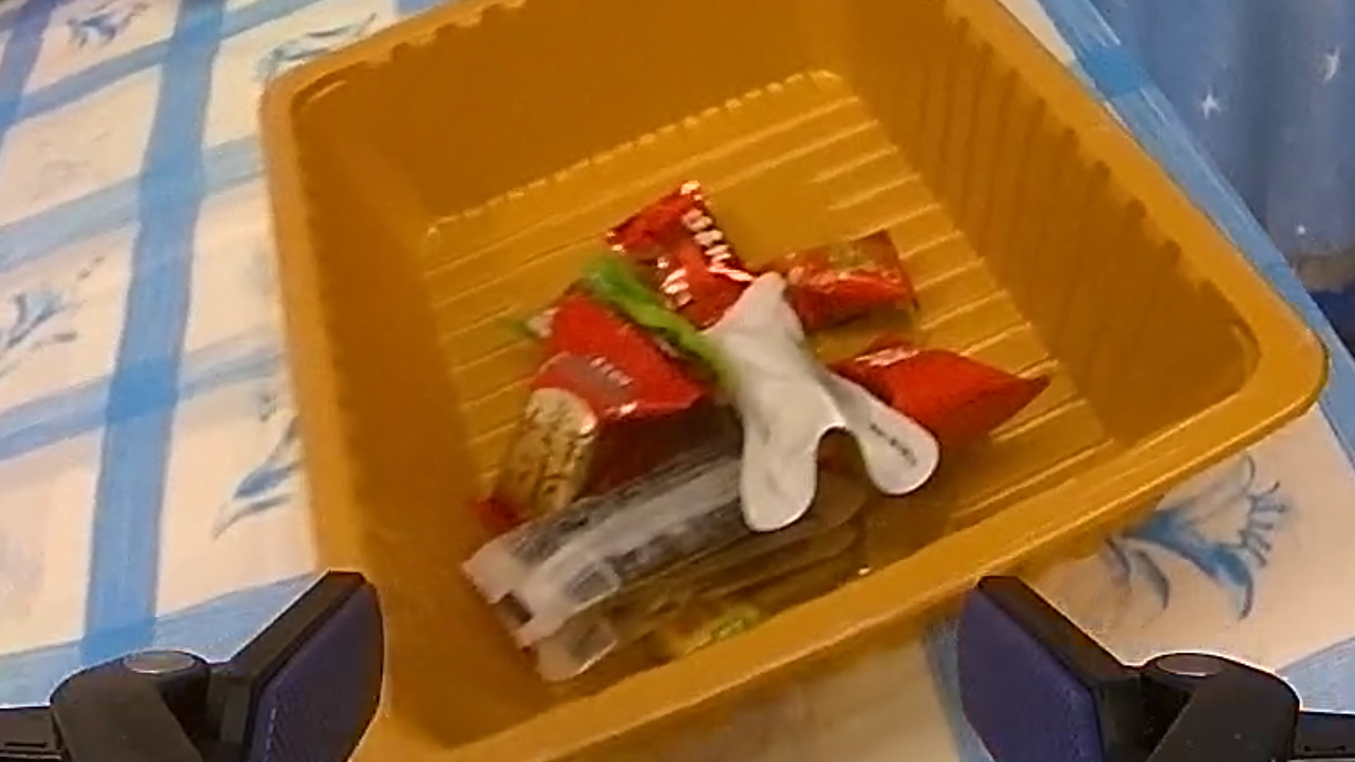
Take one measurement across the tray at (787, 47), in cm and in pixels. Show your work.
True size ≈ 21.3 cm
Edge pixels: (306, 468), (1127, 132)
Size in the image = sqrt((1127 - 306)^2 + (468 - 132)^2) = 887 px
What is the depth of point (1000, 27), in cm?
35.6
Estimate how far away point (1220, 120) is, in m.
1.072
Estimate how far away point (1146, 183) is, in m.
0.302
